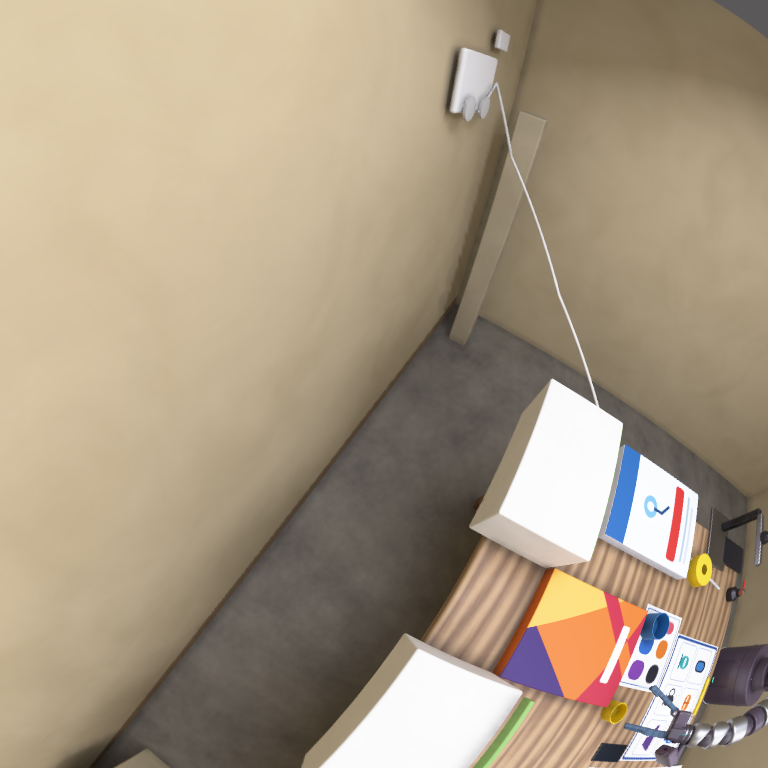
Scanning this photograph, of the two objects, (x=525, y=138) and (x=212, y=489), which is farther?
(x=525, y=138)

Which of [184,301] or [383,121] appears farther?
[383,121]

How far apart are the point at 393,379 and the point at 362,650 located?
145.0 cm

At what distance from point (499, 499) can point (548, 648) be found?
1.564ft

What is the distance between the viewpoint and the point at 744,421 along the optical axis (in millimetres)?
1345

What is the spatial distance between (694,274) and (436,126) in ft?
5.24

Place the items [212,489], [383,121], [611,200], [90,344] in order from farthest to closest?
1. [611,200]
2. [212,489]
3. [383,121]
4. [90,344]

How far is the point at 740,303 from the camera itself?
102.0 centimetres

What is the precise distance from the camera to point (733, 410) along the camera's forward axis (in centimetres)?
138.4

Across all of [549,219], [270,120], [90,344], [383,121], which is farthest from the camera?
[549,219]

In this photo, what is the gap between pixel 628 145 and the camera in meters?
0.97

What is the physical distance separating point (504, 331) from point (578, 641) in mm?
2043

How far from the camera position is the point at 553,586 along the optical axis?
699mm

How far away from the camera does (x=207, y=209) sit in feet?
1.22

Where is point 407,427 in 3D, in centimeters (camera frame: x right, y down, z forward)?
(13.1, 24.2, 181.7)

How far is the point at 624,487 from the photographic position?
0.87 m

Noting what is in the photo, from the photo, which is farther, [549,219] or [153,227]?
[549,219]

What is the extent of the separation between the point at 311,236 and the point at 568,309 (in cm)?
184.0

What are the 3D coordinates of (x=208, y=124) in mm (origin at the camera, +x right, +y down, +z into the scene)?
(-223, -330, 285)

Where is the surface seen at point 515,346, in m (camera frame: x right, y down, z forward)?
(0.940, -0.268, 2.218)

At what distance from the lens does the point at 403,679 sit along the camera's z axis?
46.7 cm

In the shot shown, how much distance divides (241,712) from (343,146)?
7.030 feet

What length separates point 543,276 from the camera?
1815 mm
